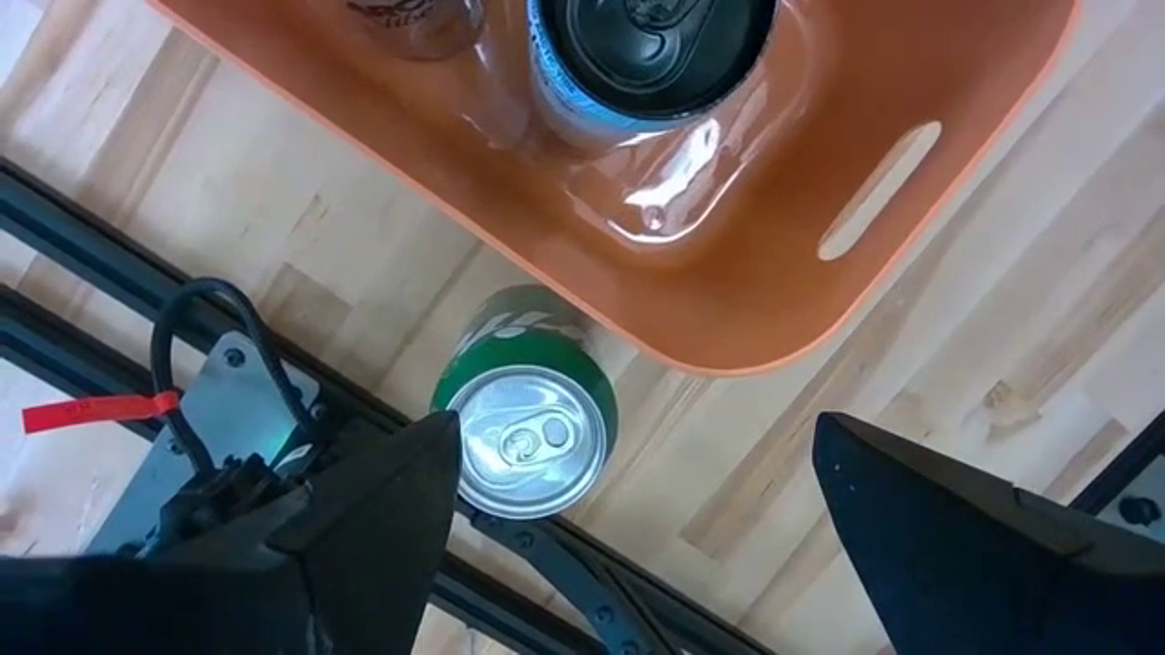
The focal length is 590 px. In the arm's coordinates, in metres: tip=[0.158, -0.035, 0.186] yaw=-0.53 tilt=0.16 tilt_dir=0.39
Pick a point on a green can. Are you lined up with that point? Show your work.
Green can: pixel (523, 384)
Going straight down, the gripper lands at: (572, 286)
Gap right in the picture ≈ -0.023 m
Gap up in the picture ≈ -0.015 m
Picture right, in the arm's axes = (cos(yaw), sin(yaw)) = (cos(-0.53), sin(-0.53)) = (0.863, -0.506)
Picture up, in the arm's axes = (-sin(yaw), cos(yaw)) = (0.506, 0.863)
Move = gap right × picture right + gap up × picture up = -0.023 × (0.863, -0.506) + (-0.015) × (0.506, 0.863) = (-0.027, -0.001) m
New position = tip + move = (0.158, -0.035) + (-0.027, -0.001) = (0.131, -0.036) m
Length of the move = √((-0.027)² + (-0.001)²) = 0.027 m
Lined up (within 0.02 m)? 0.027 ≥ 0.02, so no
